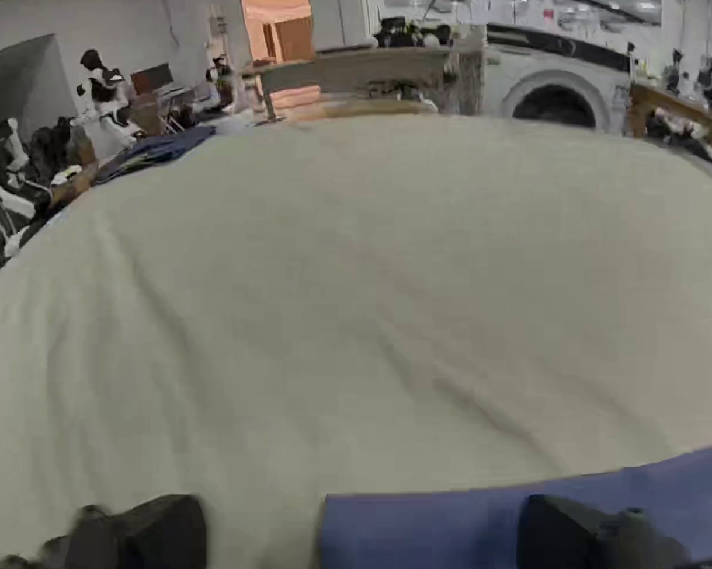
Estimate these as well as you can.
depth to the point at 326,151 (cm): 47.4
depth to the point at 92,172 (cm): 214.3
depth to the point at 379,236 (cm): 26.0
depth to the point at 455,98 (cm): 121.5
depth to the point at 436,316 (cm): 18.6
